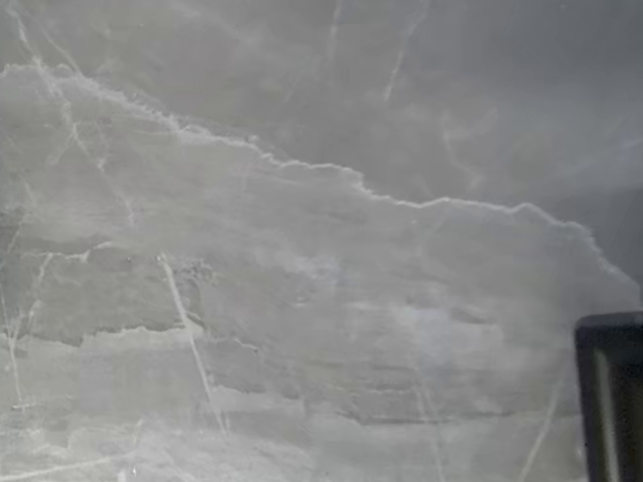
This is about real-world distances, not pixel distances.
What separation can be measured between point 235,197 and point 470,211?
0.057 metres

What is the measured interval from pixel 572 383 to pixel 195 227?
9.8 centimetres

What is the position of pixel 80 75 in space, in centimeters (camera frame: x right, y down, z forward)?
(-6.7, -4.5, 17.7)

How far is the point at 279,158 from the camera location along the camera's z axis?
0.603 feet

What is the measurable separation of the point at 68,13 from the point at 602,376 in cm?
15.8

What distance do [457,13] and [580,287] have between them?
0.068 metres

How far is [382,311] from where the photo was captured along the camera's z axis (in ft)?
0.629

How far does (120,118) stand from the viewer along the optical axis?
7.09 inches

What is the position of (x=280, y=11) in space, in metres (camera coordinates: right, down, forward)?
(-0.011, -0.057, 0.178)

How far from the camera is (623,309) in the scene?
0.193 m

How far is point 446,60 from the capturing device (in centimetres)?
18.2

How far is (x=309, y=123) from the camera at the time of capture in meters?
0.183

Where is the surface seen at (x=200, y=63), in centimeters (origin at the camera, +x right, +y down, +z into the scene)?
(-3.2, -4.6, 17.9)

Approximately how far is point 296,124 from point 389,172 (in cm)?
2.6

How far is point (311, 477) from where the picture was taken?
0.654ft

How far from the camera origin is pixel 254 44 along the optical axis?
0.178 metres

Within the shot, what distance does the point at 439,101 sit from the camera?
0.183m

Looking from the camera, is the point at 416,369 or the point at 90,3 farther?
the point at 416,369

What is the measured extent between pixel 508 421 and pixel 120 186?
0.378ft
